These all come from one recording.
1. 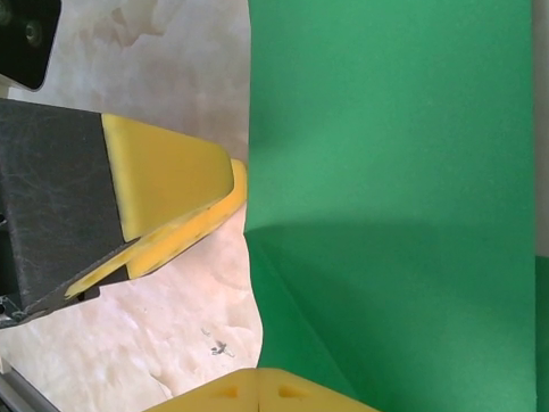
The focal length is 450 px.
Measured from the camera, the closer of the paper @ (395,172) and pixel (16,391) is the paper @ (395,172).
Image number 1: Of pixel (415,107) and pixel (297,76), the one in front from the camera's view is pixel (415,107).
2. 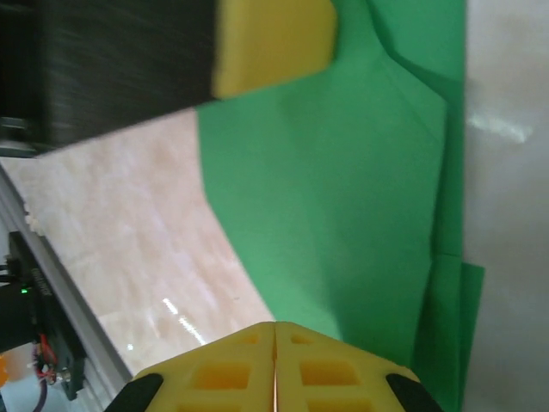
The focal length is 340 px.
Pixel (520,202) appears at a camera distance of 2.7 inches.
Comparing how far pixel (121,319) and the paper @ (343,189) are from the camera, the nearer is the paper @ (343,189).
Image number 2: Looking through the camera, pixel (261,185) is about 4.6 inches away.
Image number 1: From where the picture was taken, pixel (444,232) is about 5.3 inches away.
